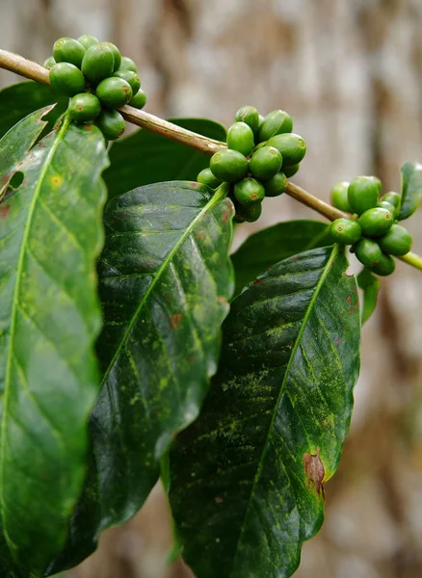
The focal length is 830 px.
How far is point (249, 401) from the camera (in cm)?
27.6
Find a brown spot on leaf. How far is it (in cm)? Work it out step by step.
Position in the image: (314, 473)
Endpoints: (310, 454), (319, 496)
Size in the image = sqrt((319 - 310)**2 + (496 - 454)**2) = 43 px
True size ~ 1.4 cm
Depth = focal length * true size / size in the image = 830 * 1.4 / 43 = 27.0 cm
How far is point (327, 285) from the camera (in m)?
0.29
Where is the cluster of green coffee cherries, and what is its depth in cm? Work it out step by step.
Position in the image: (255, 160)
Endpoints: (235, 219), (283, 111)
Size in the image = sqrt((283 - 235)**2 + (219 - 111)**2) = 118 px
True size ~ 4.0 cm
Depth = focal length * true size / size in the image = 830 * 4.0 / 118 = 28.1 cm
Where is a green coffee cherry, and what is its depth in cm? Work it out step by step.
Position in the image: (98, 63)
Endpoints: (92, 83), (104, 42)
Size in the image = sqrt((104 - 92)**2 + (83 - 42)**2) = 43 px
True size ~ 1.4 cm
Depth = focal length * true size / size in the image = 830 * 1.4 / 43 = 27.0 cm
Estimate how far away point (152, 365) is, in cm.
25.2
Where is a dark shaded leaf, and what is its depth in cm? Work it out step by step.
Position in the image: (154, 338)
Endpoints: (73, 561), (189, 182)
Size in the image = sqrt((189 - 73)**2 + (561 - 182)**2) = 396 px
True size ~ 12.1 cm
Depth = focal length * true size / size in the image = 830 * 12.1 / 396 = 25.4 cm
